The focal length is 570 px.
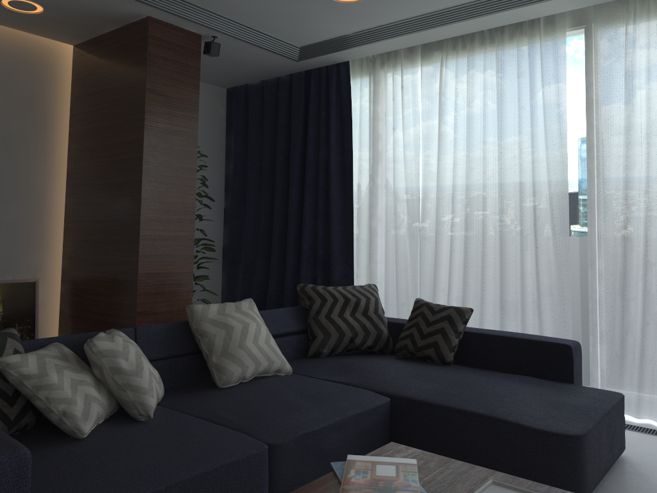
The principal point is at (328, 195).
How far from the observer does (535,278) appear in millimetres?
3814

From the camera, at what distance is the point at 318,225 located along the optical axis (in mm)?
4922

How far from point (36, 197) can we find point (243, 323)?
2440 millimetres

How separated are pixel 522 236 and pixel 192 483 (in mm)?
2809

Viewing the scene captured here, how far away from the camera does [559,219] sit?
3.75m

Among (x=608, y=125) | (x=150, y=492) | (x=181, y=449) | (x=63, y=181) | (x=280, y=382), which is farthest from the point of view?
(x=63, y=181)

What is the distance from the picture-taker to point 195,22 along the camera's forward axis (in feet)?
13.1

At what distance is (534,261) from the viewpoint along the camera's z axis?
12.6ft

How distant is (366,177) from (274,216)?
975 millimetres

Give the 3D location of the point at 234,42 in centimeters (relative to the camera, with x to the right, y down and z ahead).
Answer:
(-73, -119, 442)

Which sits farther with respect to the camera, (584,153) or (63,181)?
(63,181)

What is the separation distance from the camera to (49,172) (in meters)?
4.49

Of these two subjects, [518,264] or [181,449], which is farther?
[518,264]

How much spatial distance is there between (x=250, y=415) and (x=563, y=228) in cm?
243

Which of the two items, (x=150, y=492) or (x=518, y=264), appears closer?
(x=150, y=492)

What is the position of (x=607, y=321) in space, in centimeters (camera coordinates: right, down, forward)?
(172, 77, 349)

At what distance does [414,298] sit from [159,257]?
75.8 inches

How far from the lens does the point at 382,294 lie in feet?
15.1

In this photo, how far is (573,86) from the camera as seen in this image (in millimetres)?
3855

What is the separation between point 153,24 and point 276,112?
1.68 metres

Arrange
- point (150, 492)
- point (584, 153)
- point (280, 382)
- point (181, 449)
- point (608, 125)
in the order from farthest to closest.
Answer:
point (584, 153) → point (608, 125) → point (280, 382) → point (181, 449) → point (150, 492)

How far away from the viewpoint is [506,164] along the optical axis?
3.99 meters

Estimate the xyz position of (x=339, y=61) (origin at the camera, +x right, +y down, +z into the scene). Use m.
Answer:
(0.09, -1.15, 4.84)
